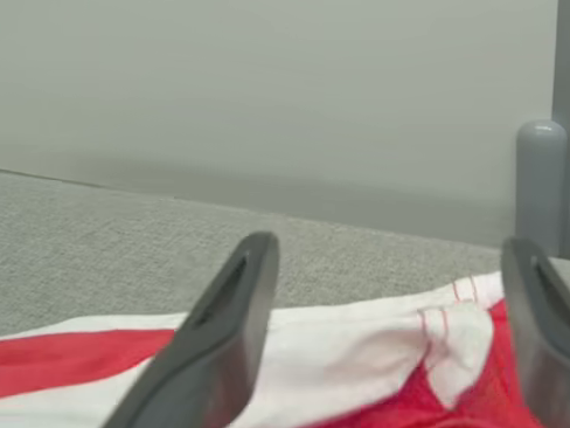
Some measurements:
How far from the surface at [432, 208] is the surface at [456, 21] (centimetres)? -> 17.6 centimeters
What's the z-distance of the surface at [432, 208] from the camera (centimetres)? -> 49.6 centimeters
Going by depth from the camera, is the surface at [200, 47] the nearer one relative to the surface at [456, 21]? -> nope
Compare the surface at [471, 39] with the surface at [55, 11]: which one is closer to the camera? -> the surface at [471, 39]
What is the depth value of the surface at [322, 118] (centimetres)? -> 48.5 centimeters
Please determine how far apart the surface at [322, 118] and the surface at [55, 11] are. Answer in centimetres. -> 26.0 centimeters
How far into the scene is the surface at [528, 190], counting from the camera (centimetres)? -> 43.2 centimeters
